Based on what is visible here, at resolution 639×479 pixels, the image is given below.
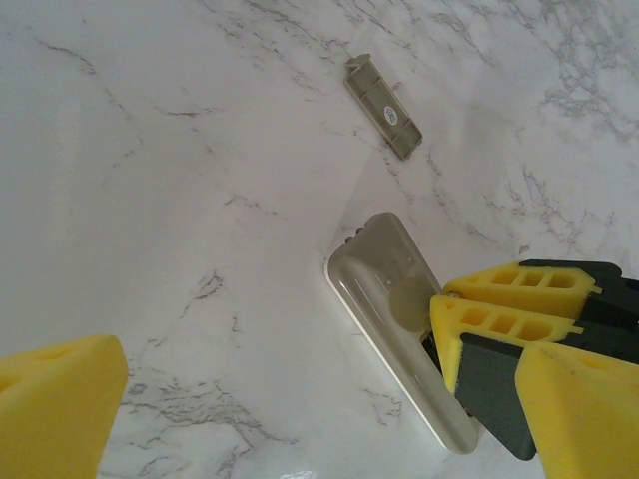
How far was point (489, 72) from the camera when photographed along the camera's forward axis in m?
0.278

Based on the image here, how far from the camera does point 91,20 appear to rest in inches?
5.67

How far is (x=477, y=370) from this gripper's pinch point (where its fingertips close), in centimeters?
8.1

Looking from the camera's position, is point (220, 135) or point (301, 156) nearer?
point (220, 135)

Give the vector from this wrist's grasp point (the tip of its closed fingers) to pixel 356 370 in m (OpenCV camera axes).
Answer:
(0.018, 0.035, 0.096)

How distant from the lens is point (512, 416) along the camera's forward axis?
0.472 feet

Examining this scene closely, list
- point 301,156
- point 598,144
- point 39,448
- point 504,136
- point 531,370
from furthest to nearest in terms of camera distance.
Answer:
point 598,144 → point 504,136 → point 301,156 → point 531,370 → point 39,448

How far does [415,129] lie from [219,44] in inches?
4.64

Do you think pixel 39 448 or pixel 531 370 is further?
pixel 531 370

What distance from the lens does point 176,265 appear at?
0.497 ft

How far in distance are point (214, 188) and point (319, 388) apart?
10.2cm

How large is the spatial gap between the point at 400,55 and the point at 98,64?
163 mm

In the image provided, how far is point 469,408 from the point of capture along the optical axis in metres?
0.160

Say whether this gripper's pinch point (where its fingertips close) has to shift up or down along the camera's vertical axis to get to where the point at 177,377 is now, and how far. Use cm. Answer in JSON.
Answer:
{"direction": "down", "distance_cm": 2.3}

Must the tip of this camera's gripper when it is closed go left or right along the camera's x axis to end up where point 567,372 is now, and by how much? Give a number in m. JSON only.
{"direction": "right", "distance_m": 0.048}

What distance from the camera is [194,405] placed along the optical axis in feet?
0.492

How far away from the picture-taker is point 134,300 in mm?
142

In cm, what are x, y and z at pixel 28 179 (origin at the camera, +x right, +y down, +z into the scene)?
(-9.7, -2.0, 12.9)

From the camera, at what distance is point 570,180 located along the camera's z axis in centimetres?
32.5

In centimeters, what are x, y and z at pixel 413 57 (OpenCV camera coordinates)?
(5.8, -11.0, 23.7)

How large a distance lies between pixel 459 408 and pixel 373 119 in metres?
0.157

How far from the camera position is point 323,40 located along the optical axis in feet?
0.661

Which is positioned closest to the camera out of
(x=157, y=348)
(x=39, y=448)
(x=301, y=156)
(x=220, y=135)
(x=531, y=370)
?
(x=39, y=448)

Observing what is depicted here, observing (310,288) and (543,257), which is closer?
(310,288)

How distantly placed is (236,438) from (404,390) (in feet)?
0.285

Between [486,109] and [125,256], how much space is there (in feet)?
0.813

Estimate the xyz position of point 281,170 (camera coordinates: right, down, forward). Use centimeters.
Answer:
(-1.7, -3.1, 18.0)
